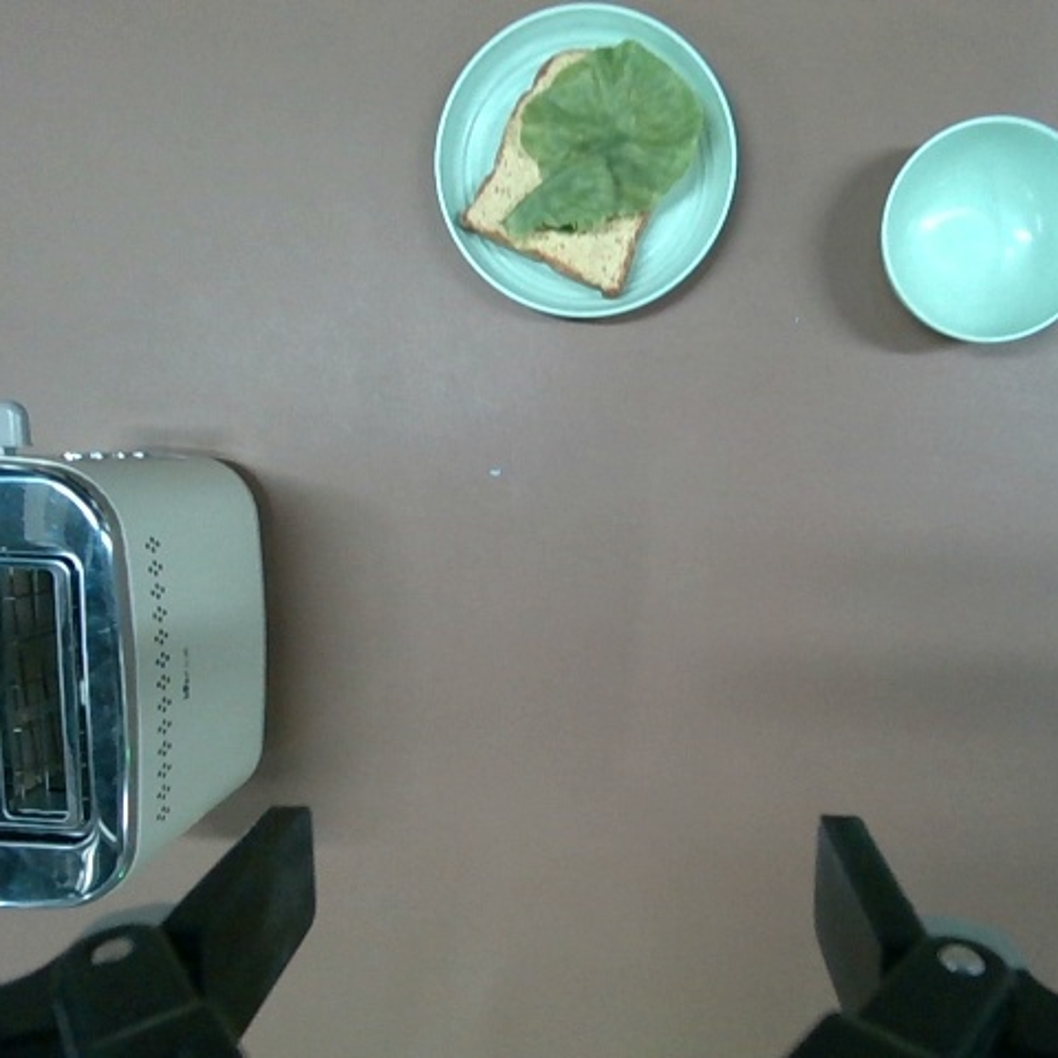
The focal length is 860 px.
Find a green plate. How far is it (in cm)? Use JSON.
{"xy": [688, 219], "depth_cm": 57.6}
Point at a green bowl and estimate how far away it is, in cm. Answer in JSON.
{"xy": [992, 219], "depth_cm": 56.4}
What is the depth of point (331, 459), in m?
0.610
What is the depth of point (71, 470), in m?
0.448
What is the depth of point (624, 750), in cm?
61.9
